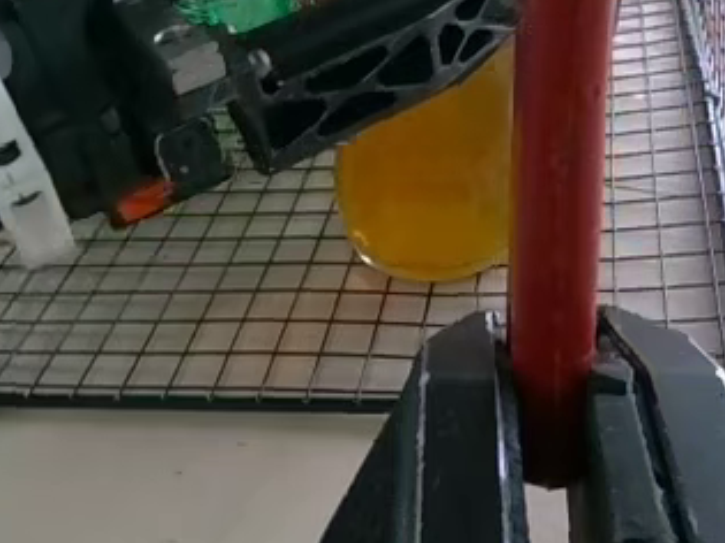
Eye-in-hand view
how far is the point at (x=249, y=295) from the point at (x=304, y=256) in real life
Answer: roughly 2 cm
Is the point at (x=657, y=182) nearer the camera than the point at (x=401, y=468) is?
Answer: no
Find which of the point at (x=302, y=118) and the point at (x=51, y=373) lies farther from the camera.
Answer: the point at (x=51, y=373)
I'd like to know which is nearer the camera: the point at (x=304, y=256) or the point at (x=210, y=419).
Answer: the point at (x=210, y=419)
